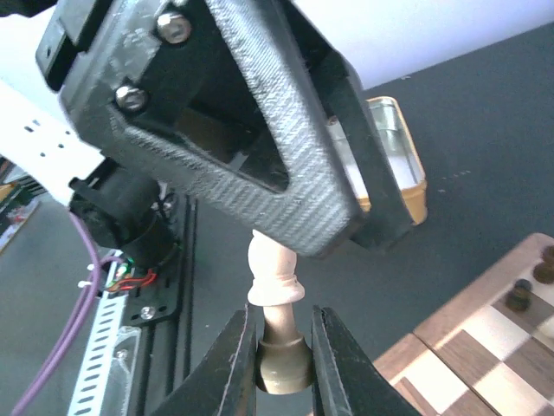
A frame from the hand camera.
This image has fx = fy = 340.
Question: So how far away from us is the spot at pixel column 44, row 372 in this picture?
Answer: That's 37.1 centimeters.

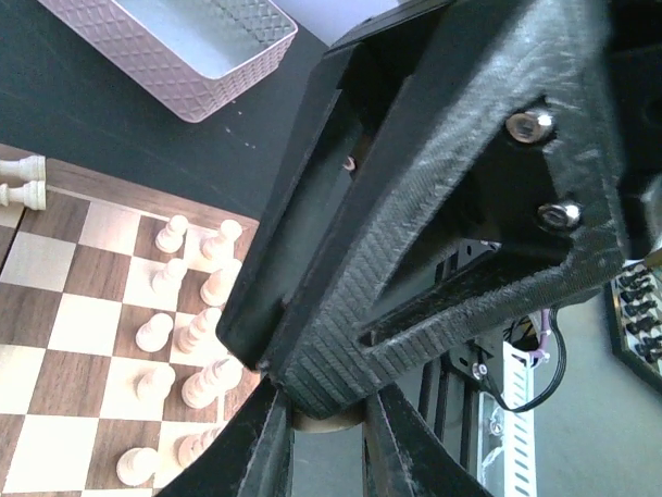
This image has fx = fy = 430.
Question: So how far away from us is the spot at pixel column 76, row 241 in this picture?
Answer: That's 23.7 centimeters.

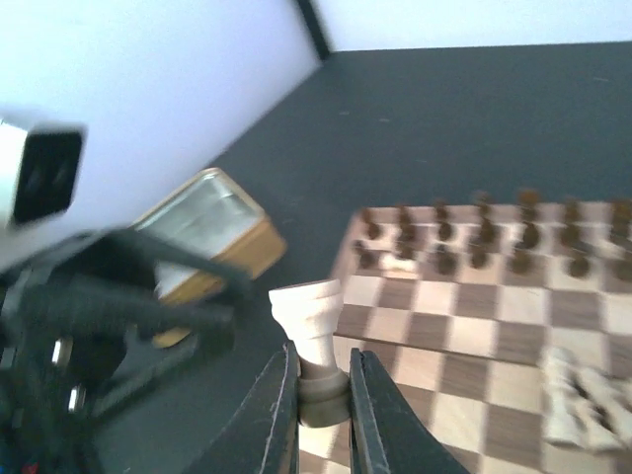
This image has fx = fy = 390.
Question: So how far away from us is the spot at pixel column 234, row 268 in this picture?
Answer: That's 21.2 centimeters.

